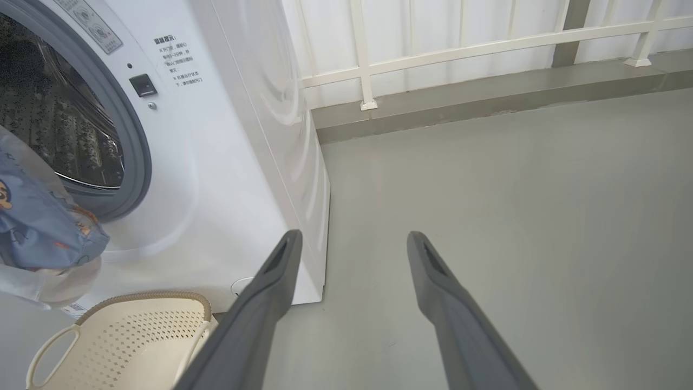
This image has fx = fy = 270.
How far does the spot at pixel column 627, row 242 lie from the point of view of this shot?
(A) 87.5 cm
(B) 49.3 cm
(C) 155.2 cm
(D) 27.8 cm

B

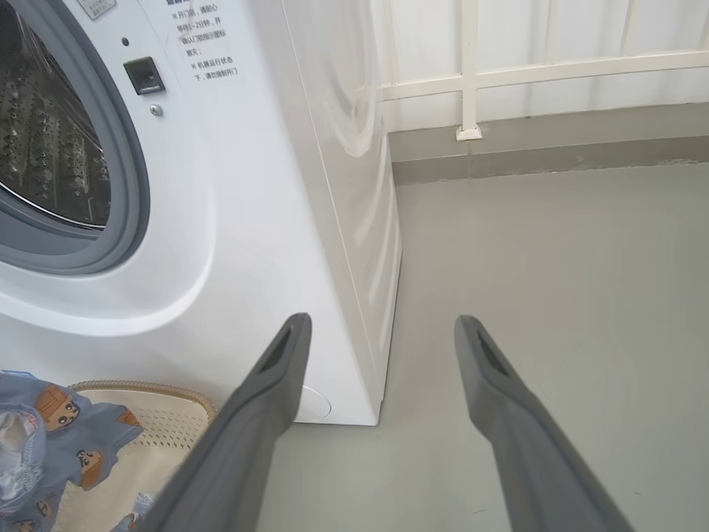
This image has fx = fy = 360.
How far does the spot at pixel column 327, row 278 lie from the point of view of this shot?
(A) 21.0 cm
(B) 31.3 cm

B

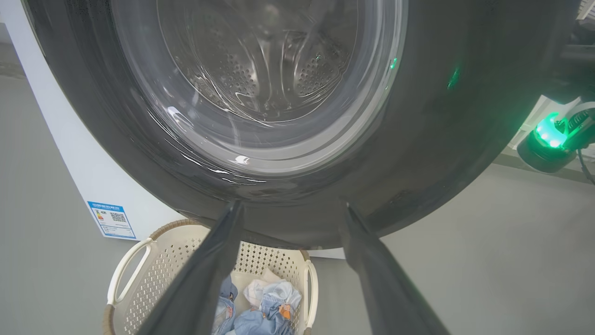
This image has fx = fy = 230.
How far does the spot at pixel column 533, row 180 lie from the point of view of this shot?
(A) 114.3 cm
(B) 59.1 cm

A

